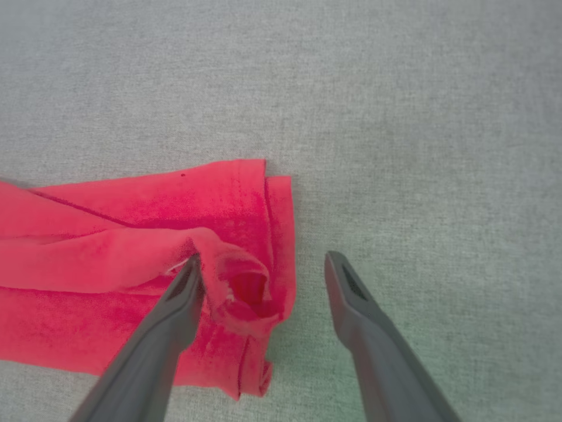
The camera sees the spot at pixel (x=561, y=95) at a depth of 15.3 cm.
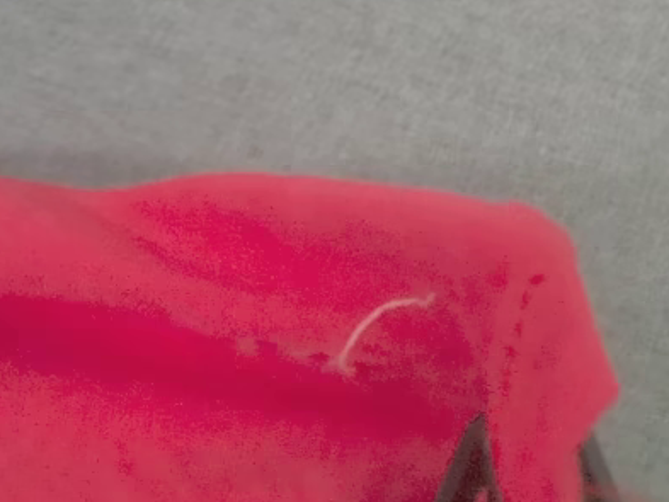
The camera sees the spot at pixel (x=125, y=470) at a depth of 19.4 cm.
